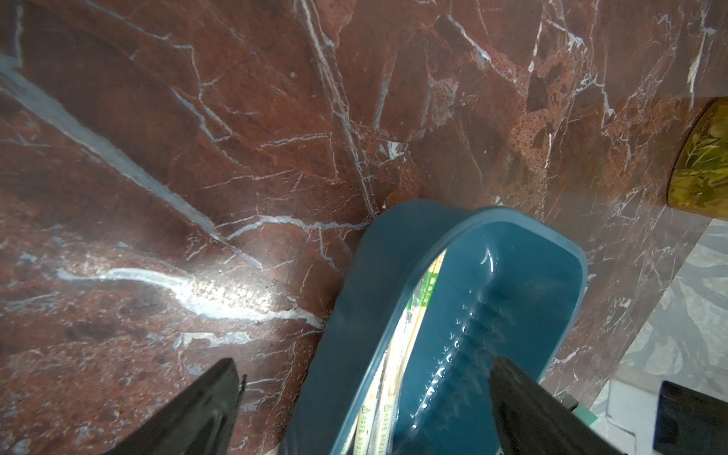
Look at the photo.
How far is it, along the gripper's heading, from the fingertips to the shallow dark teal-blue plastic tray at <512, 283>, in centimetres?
Estimated 10.8 cm.
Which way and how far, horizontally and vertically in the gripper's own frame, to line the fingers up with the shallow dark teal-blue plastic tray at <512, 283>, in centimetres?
Shift 12.5 cm to the right and 4.8 cm down.
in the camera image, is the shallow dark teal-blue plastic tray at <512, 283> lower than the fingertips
No.
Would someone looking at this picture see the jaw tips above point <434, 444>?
Yes.
